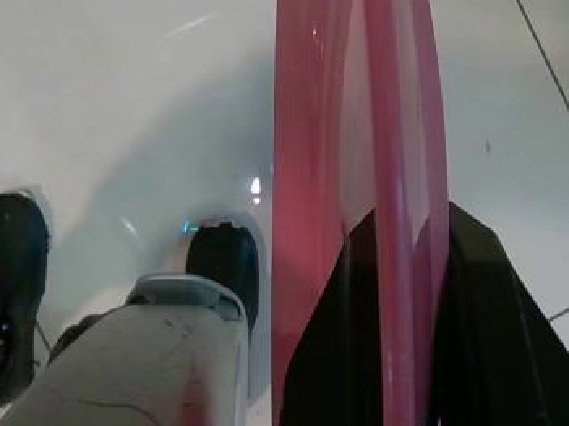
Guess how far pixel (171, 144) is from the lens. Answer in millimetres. 639 mm.
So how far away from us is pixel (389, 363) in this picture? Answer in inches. 2.6 in.
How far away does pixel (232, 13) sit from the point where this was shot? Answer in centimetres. 62.6 cm.
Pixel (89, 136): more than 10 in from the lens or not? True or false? True.
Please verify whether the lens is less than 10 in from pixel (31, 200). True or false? False.
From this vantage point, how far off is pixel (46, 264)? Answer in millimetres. 652 mm.
